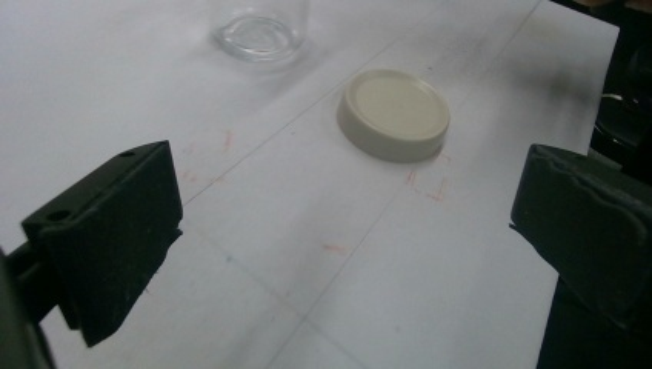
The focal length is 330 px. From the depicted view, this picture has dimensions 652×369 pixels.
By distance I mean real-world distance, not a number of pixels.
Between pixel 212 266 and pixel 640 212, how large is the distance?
16.4 centimetres

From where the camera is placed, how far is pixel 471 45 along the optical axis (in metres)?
0.36

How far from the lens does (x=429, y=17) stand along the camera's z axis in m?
0.38

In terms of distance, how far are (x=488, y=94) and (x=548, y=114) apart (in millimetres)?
59

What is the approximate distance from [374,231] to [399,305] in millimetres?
44

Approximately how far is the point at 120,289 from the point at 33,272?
0.048 ft

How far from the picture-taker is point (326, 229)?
0.640ft

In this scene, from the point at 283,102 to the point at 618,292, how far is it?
0.23 metres

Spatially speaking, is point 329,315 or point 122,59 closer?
point 329,315

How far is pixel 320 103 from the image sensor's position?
0.26m

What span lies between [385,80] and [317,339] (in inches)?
7.61

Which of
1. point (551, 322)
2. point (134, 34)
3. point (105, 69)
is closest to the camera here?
point (551, 322)

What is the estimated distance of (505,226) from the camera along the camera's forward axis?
21.9 cm

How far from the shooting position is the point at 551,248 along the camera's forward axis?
0.07m

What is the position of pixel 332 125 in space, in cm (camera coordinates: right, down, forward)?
(0.6, -4.4, 25.2)

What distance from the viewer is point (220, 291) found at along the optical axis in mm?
164

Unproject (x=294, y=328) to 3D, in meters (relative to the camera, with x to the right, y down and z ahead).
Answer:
(-0.014, 0.069, 0.158)

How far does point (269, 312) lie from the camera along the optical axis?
0.16 m

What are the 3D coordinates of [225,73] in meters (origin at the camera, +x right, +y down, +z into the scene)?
(-0.080, -0.089, 0.266)

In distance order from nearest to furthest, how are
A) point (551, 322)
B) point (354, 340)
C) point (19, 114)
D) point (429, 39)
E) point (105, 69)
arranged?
1. point (354, 340)
2. point (551, 322)
3. point (19, 114)
4. point (105, 69)
5. point (429, 39)

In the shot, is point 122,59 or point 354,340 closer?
point 354,340

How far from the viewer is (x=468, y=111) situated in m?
0.29

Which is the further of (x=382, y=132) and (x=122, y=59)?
(x=122, y=59)
